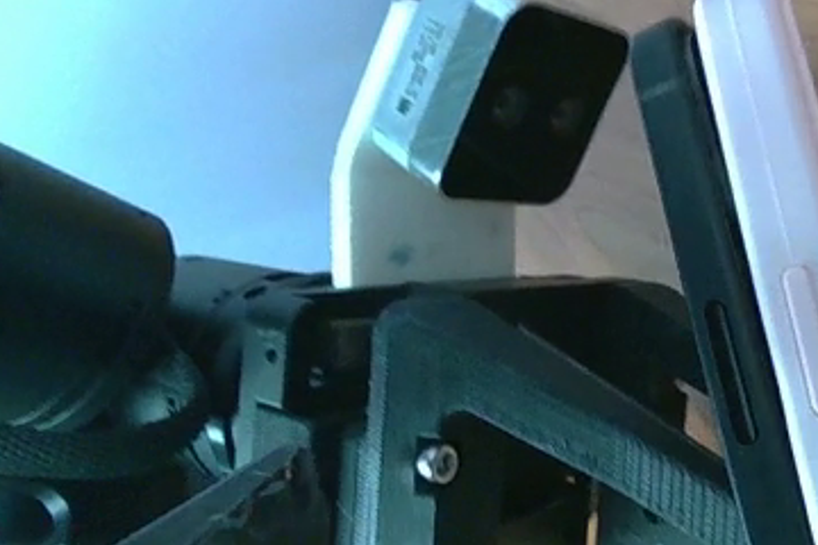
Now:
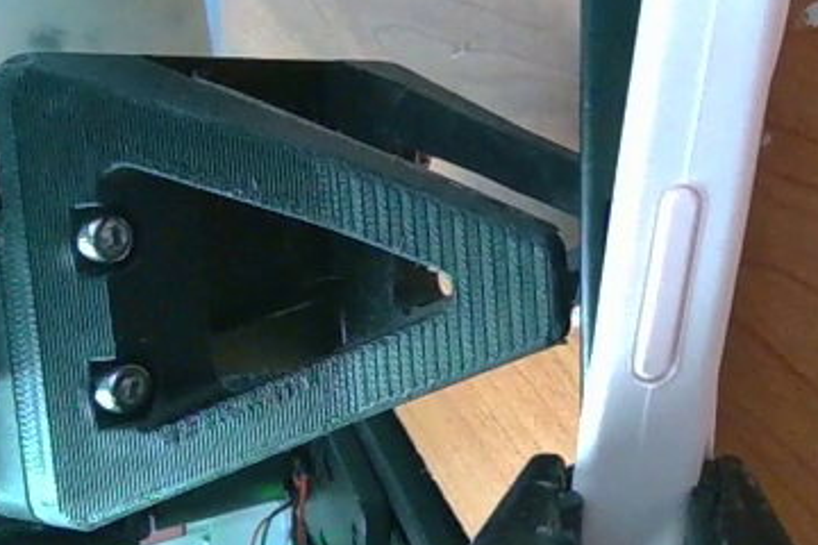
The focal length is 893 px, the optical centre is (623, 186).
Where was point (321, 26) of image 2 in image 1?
hidden
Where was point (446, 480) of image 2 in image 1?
out of view
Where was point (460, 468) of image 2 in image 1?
out of view
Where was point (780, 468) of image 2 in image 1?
out of view
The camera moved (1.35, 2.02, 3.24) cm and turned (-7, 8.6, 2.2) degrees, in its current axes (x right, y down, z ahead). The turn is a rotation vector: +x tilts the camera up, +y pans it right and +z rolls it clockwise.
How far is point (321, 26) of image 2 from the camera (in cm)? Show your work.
In image 1: hidden, so can't triangulate
Depth ~ 34.0 cm
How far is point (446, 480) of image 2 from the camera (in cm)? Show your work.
In image 1: out of view, so can't triangulate
Depth ~ 26.6 cm
